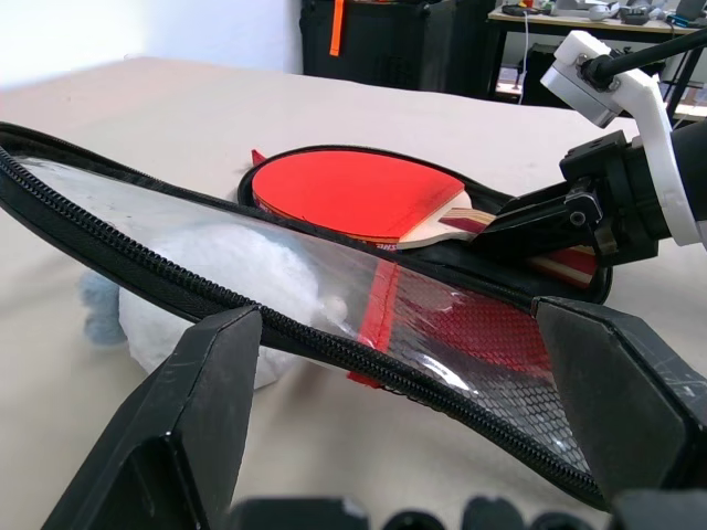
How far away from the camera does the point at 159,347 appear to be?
15.5 centimetres

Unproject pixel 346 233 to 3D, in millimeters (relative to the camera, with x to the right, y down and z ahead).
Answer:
(-3, -19, 241)

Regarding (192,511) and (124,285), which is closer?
(192,511)

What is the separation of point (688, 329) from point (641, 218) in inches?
2.67

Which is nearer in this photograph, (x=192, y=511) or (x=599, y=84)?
(x=192, y=511)

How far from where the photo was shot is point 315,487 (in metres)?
0.149

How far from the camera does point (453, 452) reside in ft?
0.524

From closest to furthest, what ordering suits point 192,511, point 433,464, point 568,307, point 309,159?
point 192,511
point 568,307
point 433,464
point 309,159

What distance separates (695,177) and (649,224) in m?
0.026

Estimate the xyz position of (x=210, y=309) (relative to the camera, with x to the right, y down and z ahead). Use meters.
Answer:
(-0.036, 0.011, 0.110)

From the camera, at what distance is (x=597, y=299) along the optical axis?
22.4 centimetres

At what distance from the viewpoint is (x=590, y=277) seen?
0.221 m

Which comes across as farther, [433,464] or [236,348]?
[433,464]

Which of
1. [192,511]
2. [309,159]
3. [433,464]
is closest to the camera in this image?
[192,511]

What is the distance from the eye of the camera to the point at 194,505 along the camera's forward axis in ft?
0.208

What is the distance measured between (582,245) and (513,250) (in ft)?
0.108

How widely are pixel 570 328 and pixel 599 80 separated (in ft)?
0.480

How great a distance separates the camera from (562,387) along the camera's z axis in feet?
0.299

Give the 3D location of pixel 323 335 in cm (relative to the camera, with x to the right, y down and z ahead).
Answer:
(-0.8, 1.8, 12.1)

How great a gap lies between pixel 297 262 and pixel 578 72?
14.7 cm

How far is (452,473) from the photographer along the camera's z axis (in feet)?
0.504

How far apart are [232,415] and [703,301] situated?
10.15 inches

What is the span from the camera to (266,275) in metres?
0.151
